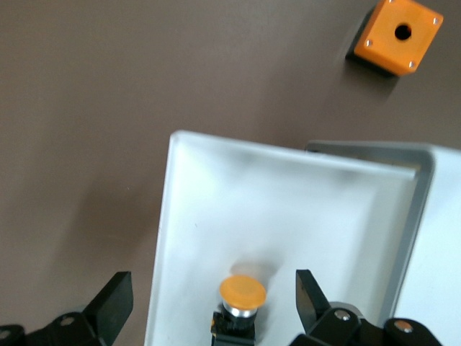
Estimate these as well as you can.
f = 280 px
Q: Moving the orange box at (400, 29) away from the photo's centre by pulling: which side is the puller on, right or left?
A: Right
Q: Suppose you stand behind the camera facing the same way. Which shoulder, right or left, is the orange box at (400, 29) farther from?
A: Left
